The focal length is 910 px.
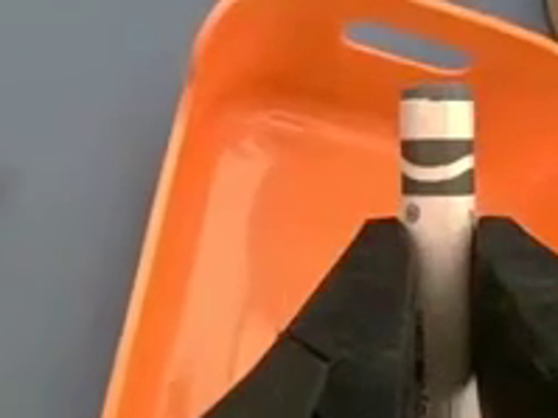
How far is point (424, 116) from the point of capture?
0.320 feet

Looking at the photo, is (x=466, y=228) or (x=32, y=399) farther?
(x=32, y=399)

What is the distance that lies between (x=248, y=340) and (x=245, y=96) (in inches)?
2.45

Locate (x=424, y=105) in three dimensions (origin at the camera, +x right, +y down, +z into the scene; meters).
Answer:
(0.016, -0.011, 0.098)

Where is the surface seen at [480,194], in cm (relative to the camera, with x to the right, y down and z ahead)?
(5.6, -0.4, 25.2)

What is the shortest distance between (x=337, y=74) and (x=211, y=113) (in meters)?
0.034

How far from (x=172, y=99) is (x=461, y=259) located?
159 mm

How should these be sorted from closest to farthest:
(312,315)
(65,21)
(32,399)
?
(312,315) < (32,399) < (65,21)

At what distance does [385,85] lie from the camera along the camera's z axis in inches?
9.23

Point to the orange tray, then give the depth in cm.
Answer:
(267, 82), 23.6 cm

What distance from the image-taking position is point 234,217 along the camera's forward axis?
0.782ft

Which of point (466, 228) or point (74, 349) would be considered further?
point (74, 349)

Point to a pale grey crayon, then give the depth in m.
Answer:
[433, 166], 0.097 m

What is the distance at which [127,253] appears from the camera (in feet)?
0.765

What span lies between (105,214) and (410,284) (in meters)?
0.157

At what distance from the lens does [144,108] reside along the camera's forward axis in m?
0.243

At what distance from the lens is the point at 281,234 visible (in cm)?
24.1

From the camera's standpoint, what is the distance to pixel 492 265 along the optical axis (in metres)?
0.091

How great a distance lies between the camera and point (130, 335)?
0.192m
